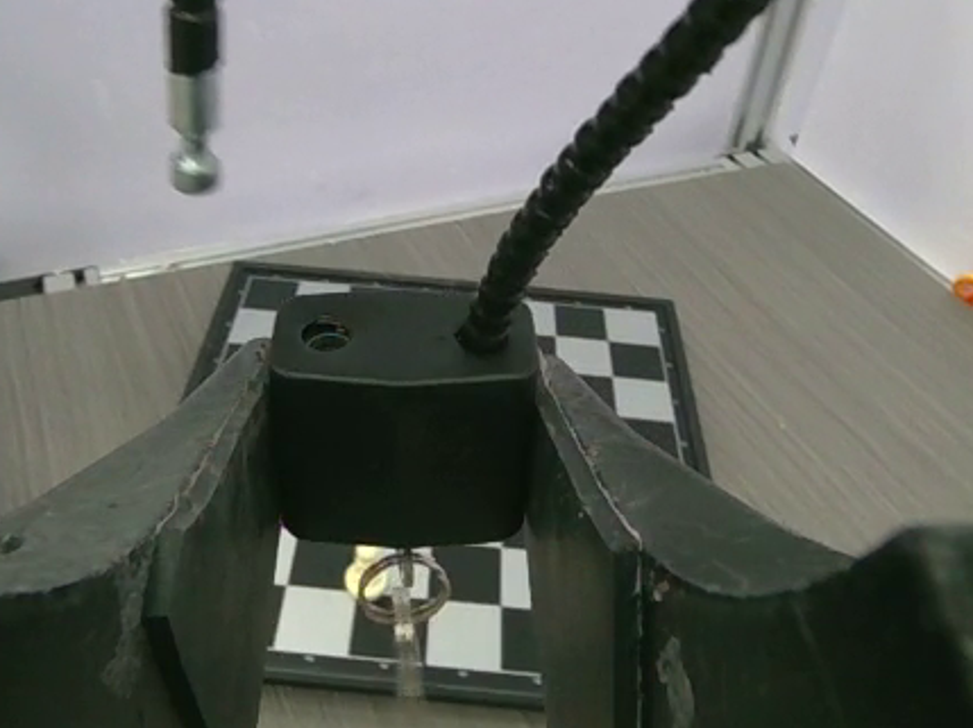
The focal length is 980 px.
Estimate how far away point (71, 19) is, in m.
0.68
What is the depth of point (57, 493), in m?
0.09
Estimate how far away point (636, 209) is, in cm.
83.0
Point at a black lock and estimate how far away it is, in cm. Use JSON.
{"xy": [402, 418], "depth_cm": 12.5}
